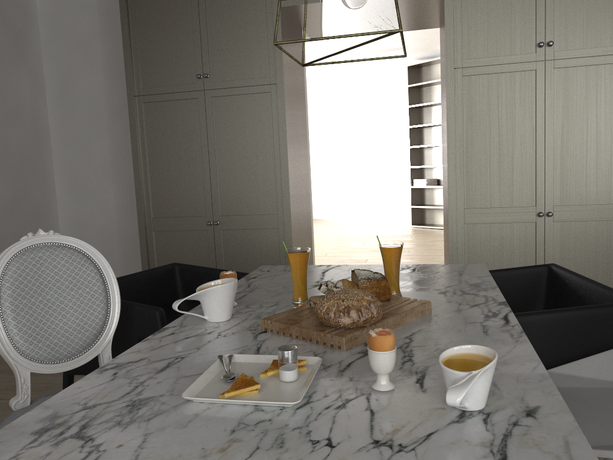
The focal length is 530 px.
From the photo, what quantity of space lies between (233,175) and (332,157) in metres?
6.47

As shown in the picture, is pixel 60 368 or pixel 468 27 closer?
pixel 60 368

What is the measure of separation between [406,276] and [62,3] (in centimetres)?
363

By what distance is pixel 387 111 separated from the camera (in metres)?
8.59

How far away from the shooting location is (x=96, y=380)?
102 cm

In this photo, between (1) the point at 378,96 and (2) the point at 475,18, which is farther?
(1) the point at 378,96

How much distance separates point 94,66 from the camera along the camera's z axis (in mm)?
4038

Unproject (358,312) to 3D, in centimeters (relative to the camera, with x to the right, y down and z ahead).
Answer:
(11, 18, 116)

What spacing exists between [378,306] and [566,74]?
2345 mm

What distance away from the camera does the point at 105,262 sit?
63.2 inches

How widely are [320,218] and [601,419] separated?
9061 mm

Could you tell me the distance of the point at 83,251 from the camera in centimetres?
158

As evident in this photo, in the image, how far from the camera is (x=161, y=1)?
3332 millimetres

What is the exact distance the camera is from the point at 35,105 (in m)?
4.04

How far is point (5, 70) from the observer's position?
375 cm

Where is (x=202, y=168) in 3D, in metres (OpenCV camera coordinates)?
(-0.67, -0.40, 3.41)

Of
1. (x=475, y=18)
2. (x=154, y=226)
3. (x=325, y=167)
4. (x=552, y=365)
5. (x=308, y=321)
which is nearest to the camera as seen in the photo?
(x=308, y=321)

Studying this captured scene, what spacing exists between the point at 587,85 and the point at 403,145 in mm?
5573

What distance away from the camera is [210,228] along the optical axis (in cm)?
344

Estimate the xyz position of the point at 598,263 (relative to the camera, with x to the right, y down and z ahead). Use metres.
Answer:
(1.63, 0.19, 2.96)

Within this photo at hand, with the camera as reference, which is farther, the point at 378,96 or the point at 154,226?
the point at 378,96

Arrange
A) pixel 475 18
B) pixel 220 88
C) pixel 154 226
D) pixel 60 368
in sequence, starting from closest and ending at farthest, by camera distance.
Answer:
pixel 60 368 → pixel 475 18 → pixel 220 88 → pixel 154 226

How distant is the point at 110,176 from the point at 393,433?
3.81 metres
